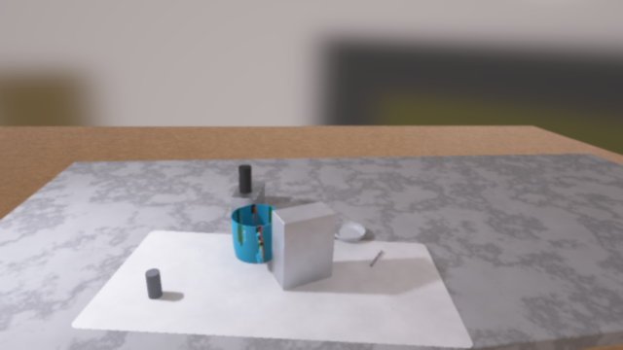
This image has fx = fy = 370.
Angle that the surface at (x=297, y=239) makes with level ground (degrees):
90°
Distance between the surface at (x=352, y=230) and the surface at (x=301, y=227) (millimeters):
249 mm
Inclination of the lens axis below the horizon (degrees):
21°
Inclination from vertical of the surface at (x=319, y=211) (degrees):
89°
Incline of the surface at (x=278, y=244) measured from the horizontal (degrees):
90°
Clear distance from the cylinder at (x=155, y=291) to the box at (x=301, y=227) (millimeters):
182 mm
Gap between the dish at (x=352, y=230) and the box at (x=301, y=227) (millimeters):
85 mm
